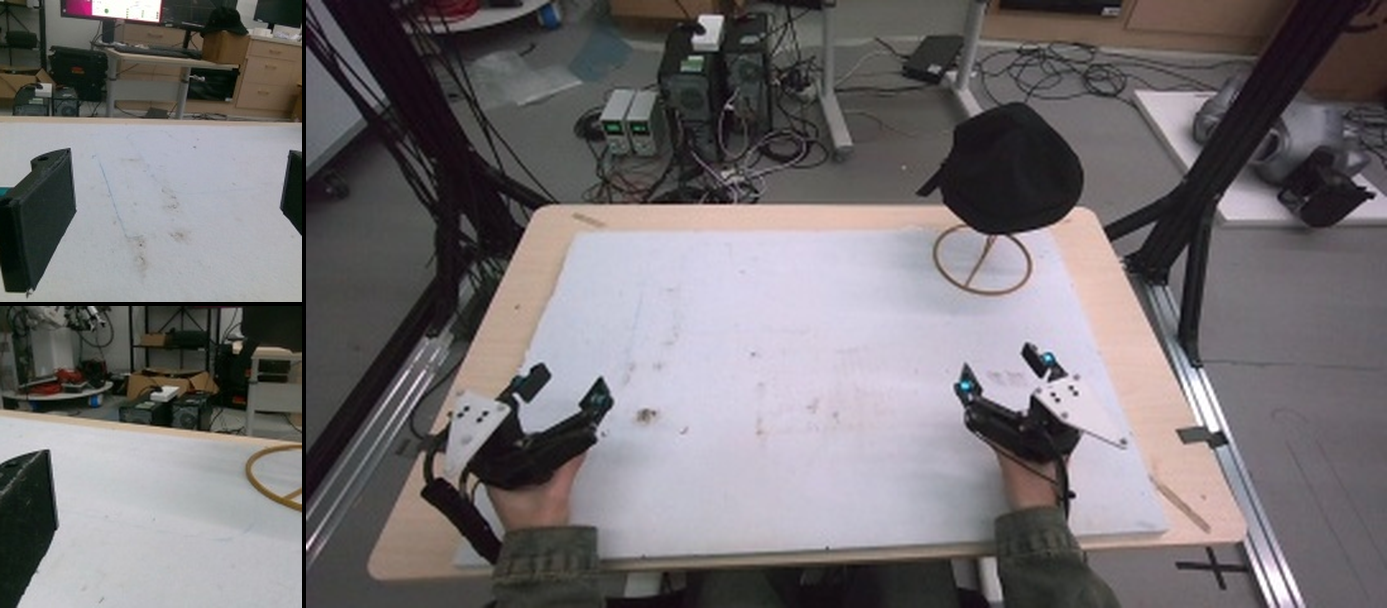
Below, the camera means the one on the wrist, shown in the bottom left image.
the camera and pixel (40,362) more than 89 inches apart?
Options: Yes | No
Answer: Yes
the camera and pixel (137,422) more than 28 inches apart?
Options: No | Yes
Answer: Yes
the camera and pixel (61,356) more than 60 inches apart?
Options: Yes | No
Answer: Yes
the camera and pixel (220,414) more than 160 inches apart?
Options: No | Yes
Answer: No
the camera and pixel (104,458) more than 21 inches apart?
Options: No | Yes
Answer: No
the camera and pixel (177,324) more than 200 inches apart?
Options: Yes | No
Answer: No
